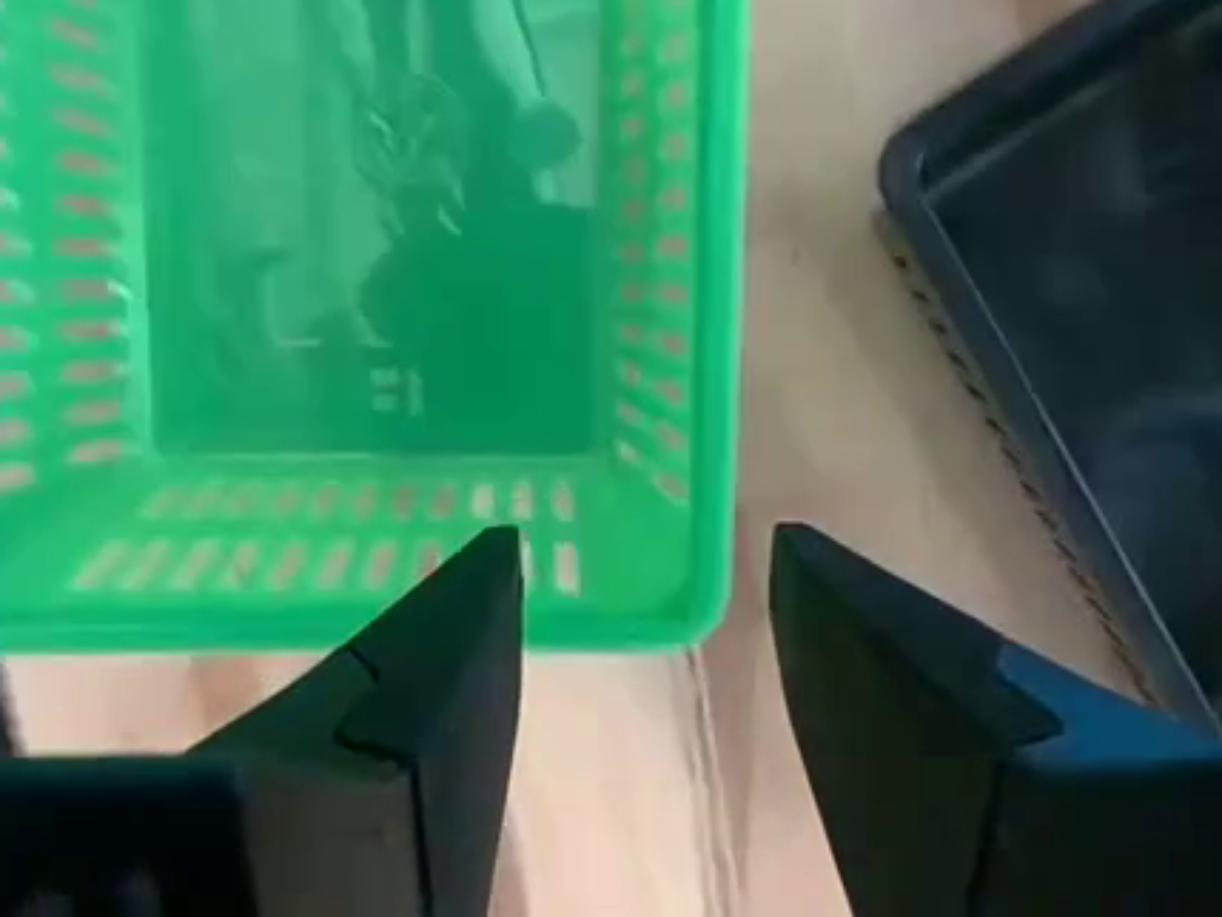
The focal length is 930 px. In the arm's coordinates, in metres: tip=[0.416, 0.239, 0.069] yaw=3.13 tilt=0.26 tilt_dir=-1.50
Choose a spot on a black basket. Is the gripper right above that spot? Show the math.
Black basket: pixel (1175, 195)
Where the gripper would land: (628, 477)
Offset right in the image ~ 0.104 m
Offset up in the image ~ 0.052 m
Image right, in the arm's axes = (cos(yaw), sin(yaw)) = (cos(3.13), sin(3.13)) = (-1.000, 0.012)
Image up, in the arm's axes = (-sin(yaw), cos(yaw)) = (-0.012, -1.000)
Move = offset right * image right + offset up * image up = 0.104 * (-1.000, 0.012) + 0.052 * (-0.012, -1.000) = (-0.105, -0.051) m
New position = tip + move = (0.416, 0.239) + (-0.105, -0.051) = (0.311, 0.188) m
Distance to move = sqrt((-0.105)**2 + (-0.051)**2) = 0.117 m
Lined up (within 0.02 m)? 0.117 >= 0.02, so no
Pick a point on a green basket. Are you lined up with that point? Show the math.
Green basket: pixel (289, 146)
Where the gripper would land: (628, 477)
Offset right in the image ~ -0.062 m
Offset up in the image ~ 0.060 m
Image right, in the arm's axes = (cos(yaw), sin(yaw)) = (cos(3.13), sin(3.13)) = (-1.000, 0.012)
Image up, in the arm's axes = (-sin(yaw), cos(yaw)) = (-0.012, -1.000)
Move = offset right * image right + offset up * image up = -0.062 * (-1.000, 0.012) + 0.060 * (-0.012, -1.000) = (0.061, -0.061) m
New position = tip + move = (0.416, 0.239) + (0.061, -0.061) = (0.477, 0.178) m
Distance to move = sqrt(0.061**2 + (-0.061)**2) = 0.086 m
Lined up (within 0.02 m)? 0.086 >= 0.02, so no
